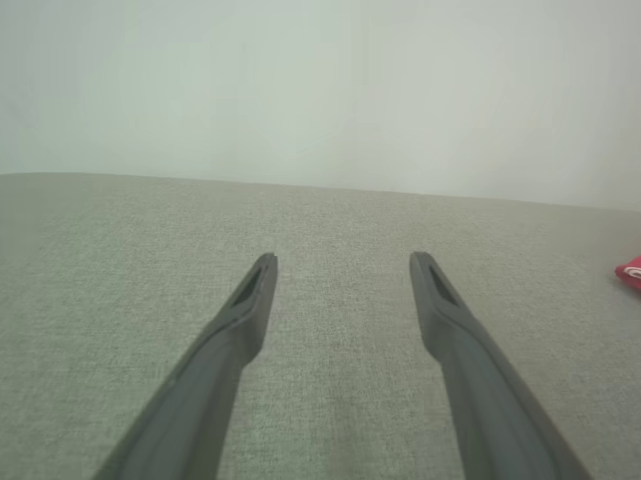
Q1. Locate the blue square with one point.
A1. Not in this picture.

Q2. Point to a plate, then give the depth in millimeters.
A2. Plate not found.

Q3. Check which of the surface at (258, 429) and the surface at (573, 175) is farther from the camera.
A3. surface at (573, 175)

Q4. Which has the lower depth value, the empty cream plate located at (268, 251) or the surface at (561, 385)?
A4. Not in view.

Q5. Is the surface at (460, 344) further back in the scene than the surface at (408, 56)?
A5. No.

